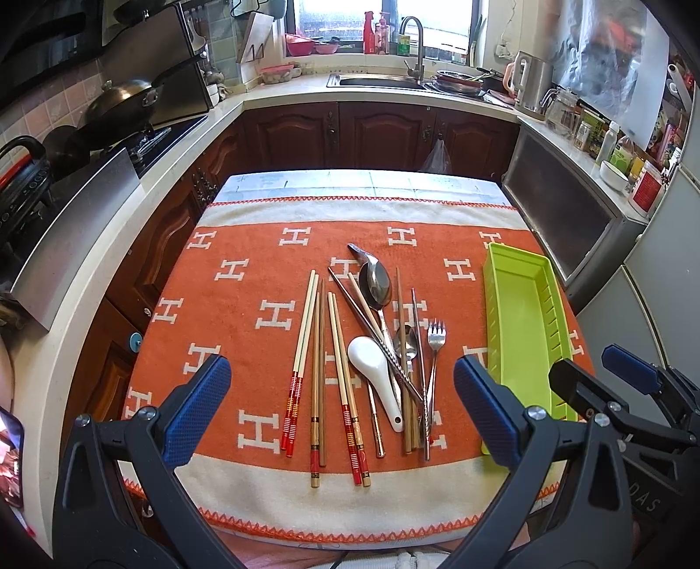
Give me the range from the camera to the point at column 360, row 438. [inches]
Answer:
9.3 in
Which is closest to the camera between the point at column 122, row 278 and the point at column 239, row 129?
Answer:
The point at column 122, row 278
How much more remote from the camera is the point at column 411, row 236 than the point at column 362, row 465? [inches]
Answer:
8.5 in
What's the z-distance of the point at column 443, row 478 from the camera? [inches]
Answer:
8.0 in
